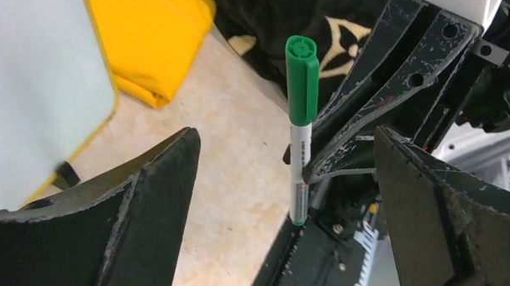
Q: lateral offset of the whiteboard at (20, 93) from the end effector's fingertips. Write numbers in words.
Twenty-one centimetres to the left
Work out how far the gripper fingertips are from the marker. Write numbers in words.
Three centimetres
At what distance from the camera does the whiteboard appear? Write numbers in words.
Twenty-nine centimetres
